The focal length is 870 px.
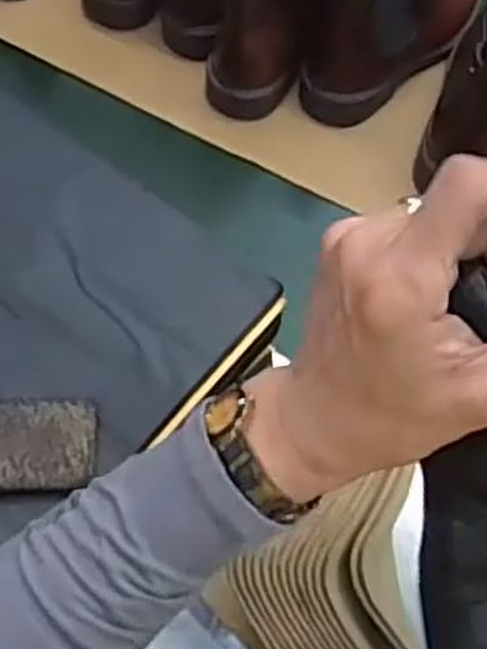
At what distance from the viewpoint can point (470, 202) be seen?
0.240m

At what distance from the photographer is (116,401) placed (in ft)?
1.625

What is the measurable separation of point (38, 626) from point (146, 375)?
202 mm

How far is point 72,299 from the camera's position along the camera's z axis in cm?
51.8

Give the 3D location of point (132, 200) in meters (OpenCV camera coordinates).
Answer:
(-0.070, -0.079, 0.551)

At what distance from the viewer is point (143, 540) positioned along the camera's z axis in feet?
1.003

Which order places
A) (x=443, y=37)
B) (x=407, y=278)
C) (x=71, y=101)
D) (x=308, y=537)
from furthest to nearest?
(x=71, y=101) > (x=443, y=37) > (x=308, y=537) > (x=407, y=278)

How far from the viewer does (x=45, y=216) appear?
54.5cm

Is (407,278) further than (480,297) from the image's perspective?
No

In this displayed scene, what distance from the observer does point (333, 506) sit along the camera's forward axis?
19.64 inches

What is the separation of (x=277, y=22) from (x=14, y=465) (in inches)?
16.23

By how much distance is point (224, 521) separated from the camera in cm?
30.0

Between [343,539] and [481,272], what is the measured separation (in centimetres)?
26.8

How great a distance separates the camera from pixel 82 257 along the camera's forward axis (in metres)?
0.529

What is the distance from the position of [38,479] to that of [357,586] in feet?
0.621

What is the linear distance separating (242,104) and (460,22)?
22.1cm

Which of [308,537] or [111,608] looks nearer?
[111,608]

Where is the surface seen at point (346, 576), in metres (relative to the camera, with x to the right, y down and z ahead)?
(0.059, 0.142, 0.506)

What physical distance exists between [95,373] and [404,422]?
0.268 m

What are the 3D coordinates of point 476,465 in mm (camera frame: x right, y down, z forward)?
(84, 50, 315)

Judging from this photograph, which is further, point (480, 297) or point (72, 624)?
point (72, 624)

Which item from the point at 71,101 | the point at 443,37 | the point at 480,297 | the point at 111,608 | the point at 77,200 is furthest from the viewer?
the point at 71,101

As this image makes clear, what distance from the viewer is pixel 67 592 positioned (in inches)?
12.20
